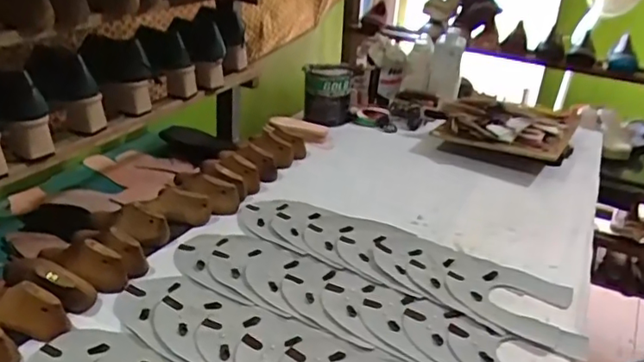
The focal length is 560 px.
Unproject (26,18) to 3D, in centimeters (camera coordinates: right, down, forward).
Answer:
(-40.2, -22.1, 75.8)

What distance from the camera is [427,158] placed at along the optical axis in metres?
1.178

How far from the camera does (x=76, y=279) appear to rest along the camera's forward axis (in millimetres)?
684

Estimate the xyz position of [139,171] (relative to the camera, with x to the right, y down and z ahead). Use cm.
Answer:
(-43.9, -2.4, 134.0)

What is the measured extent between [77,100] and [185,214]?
27.4 cm

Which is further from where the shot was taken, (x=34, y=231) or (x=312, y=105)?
(x=312, y=105)

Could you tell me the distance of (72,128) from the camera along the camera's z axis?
0.960 meters

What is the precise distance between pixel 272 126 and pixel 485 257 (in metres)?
0.572

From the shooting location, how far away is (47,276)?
673 millimetres

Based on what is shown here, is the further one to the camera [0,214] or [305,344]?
[0,214]

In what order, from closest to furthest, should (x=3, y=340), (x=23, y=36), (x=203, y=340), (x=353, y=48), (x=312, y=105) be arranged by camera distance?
1. (x=3, y=340)
2. (x=203, y=340)
3. (x=23, y=36)
4. (x=312, y=105)
5. (x=353, y=48)

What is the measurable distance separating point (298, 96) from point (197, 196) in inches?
56.10

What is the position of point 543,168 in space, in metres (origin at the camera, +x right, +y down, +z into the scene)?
(0.458, -0.026, 1.154)

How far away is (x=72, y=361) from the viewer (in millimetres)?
624

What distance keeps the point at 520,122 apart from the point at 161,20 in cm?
95.0

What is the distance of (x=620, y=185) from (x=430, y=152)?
0.638 m

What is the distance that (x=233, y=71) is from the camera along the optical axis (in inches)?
52.90

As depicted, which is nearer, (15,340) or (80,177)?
(15,340)

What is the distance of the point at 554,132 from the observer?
3.865 feet

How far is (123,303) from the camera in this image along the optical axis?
2.363ft

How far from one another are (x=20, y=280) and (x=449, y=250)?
60.2 cm

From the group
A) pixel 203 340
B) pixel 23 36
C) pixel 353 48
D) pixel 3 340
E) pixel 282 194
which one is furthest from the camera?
pixel 353 48

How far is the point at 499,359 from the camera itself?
2.200 ft
